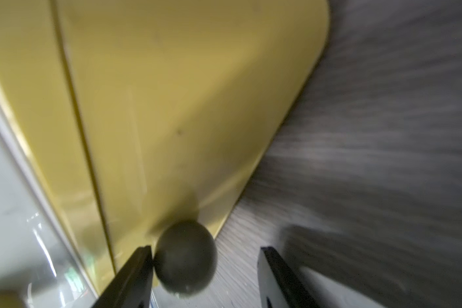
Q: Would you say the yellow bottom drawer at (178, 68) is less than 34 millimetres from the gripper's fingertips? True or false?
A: false
